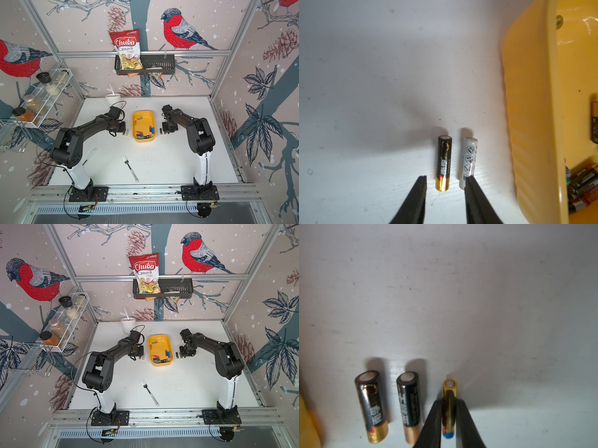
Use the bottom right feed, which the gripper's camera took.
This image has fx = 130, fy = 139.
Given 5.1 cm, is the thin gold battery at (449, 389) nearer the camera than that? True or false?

false

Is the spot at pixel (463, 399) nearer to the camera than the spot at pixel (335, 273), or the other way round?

spot at pixel (335, 273)

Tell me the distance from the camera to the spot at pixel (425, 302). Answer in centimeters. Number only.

7.2

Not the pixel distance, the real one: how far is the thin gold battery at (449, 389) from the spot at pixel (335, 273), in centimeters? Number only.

9.0

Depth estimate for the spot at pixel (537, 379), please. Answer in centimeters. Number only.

8.7

